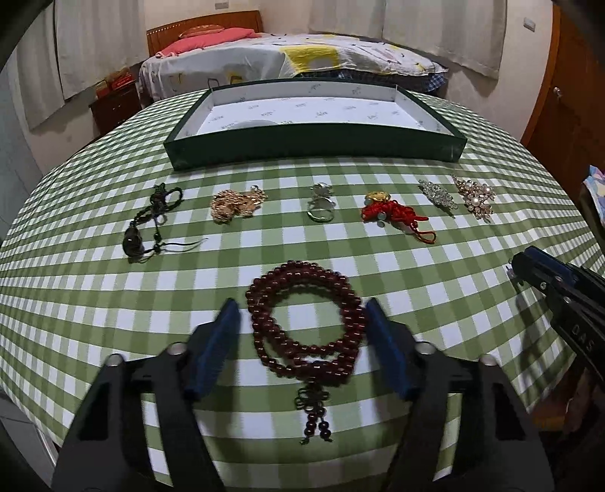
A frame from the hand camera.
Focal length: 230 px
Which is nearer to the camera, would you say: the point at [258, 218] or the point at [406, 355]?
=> It looks like the point at [406, 355] is nearer.
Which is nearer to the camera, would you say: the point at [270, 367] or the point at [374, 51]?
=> It looks like the point at [270, 367] is nearer.
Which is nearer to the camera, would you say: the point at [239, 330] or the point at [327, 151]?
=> It looks like the point at [239, 330] is nearer.
